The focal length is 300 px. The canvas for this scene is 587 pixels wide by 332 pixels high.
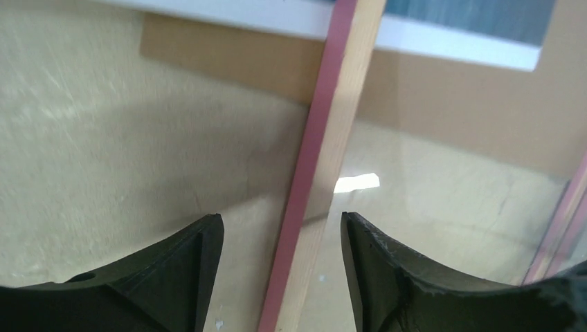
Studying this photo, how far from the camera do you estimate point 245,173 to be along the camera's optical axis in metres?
0.158

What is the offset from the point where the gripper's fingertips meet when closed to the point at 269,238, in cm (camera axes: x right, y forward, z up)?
(-0.9, 2.8, -1.6)

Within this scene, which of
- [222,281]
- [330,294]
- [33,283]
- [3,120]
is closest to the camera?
[3,120]

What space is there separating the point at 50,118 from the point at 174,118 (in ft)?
0.151

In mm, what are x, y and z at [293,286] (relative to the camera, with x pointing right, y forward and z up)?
(-3, 171, -68)

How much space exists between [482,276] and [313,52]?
279 mm

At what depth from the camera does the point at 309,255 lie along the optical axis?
167mm

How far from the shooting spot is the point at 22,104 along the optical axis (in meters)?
0.112

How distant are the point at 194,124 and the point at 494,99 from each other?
211 millimetres

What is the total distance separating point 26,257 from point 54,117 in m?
0.063

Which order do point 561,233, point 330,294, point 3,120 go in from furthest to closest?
point 561,233 > point 330,294 > point 3,120

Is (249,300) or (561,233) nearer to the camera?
(249,300)

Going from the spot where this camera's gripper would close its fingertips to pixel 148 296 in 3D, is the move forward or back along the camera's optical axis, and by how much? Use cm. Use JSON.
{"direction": "back", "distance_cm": 7.3}

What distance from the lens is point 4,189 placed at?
0.117 m

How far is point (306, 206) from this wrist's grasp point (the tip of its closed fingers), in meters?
0.016

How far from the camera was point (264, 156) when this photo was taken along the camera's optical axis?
0.159m

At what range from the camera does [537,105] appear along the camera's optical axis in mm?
241

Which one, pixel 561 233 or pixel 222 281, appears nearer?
pixel 222 281

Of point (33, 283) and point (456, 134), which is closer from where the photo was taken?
point (33, 283)

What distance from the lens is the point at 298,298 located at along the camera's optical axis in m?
0.176

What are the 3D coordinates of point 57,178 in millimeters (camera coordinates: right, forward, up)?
(-101, 124, -4)

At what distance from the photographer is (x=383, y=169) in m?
0.195

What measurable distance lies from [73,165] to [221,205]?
0.067m

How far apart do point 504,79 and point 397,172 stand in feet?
0.354

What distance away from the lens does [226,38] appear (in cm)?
13.3

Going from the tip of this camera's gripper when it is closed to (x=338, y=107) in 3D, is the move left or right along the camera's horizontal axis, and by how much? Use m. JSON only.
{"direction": "right", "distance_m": 0.028}

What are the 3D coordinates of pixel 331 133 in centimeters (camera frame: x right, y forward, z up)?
(1.7, 15.0, 1.8)
